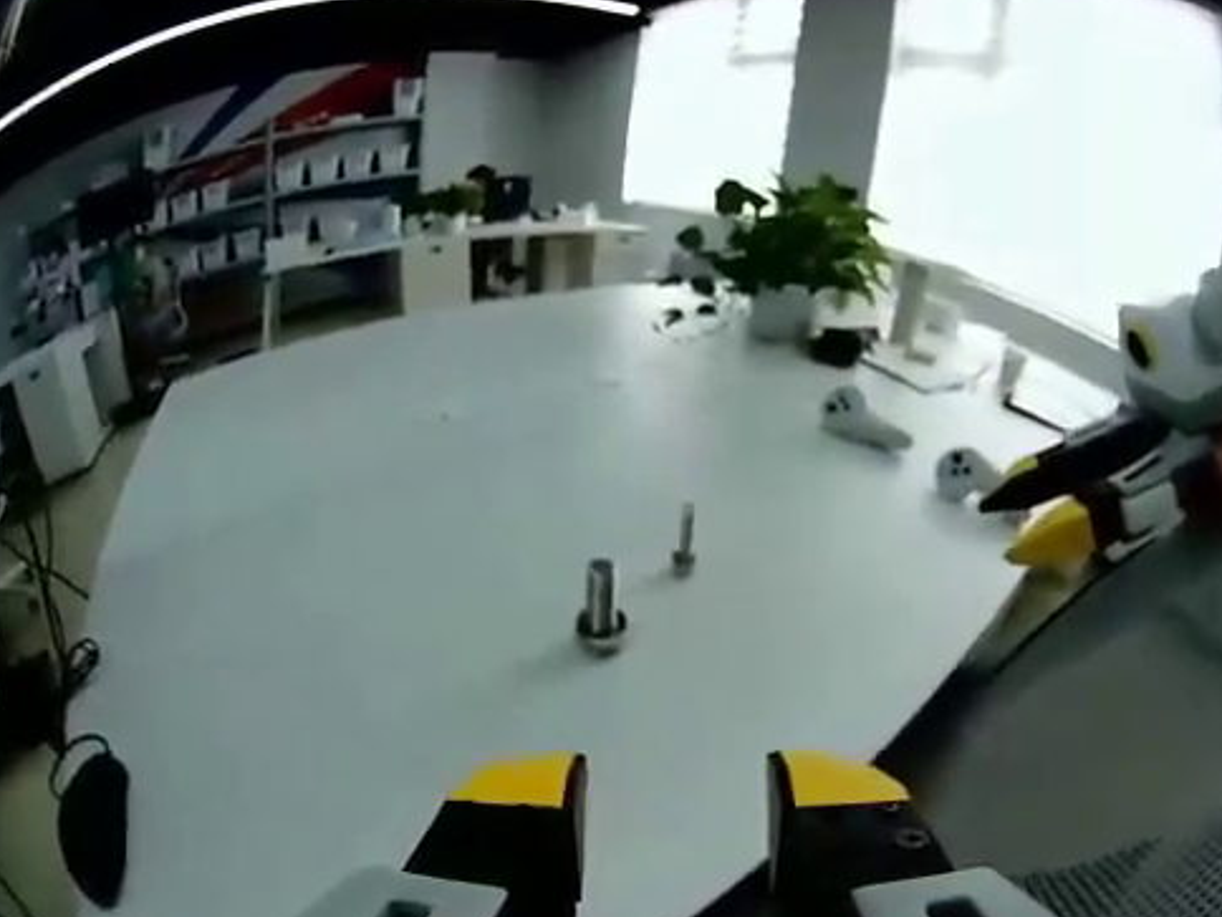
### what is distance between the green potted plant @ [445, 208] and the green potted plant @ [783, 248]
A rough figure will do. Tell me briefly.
I'd say 2.82 meters.

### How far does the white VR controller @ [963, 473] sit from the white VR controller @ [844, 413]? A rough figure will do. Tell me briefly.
Roughly 0.18 meters.

